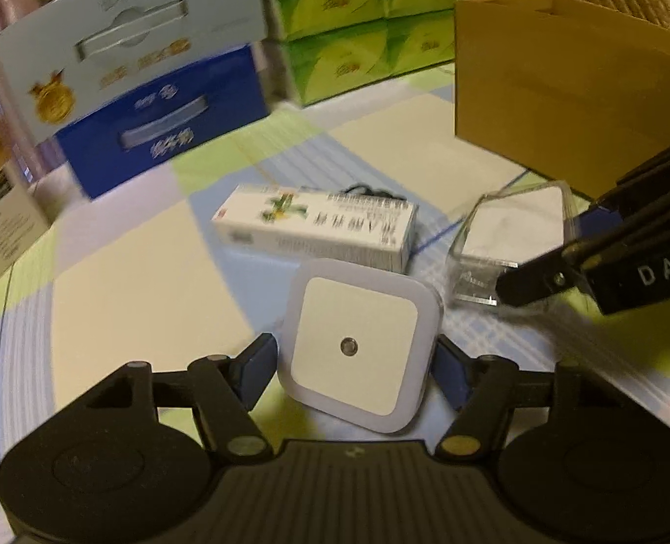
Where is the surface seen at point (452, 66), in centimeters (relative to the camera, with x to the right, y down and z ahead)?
(16.3, -28.9, 43.7)

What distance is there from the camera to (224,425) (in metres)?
0.069

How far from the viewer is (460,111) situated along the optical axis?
0.919 feet

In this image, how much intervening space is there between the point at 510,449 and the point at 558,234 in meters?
0.130

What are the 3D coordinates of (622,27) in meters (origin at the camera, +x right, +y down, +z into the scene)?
(0.310, -0.262, 0.234)

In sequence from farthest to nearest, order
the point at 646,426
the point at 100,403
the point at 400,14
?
1. the point at 400,14
2. the point at 100,403
3. the point at 646,426

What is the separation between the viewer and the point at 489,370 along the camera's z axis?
9.3 cm

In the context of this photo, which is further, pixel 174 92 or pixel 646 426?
pixel 174 92

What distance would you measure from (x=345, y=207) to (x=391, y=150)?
116 mm

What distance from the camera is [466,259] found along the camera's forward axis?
0.165m

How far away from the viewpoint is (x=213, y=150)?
13.68 inches

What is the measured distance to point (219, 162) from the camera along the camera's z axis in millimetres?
328

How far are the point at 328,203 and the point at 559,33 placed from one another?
0.193 metres

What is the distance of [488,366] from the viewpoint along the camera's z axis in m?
0.097

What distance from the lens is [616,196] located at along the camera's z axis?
0.140 metres

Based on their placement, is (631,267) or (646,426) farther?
(631,267)

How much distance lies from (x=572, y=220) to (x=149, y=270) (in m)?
0.269

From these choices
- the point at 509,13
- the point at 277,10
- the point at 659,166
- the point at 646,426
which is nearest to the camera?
the point at 646,426

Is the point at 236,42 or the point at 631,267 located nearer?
the point at 631,267

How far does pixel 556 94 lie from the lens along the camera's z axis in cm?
19.7

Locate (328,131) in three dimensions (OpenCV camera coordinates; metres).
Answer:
(-0.007, -0.137, 0.339)

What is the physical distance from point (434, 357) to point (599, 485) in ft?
0.301

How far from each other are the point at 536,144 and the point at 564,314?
143mm
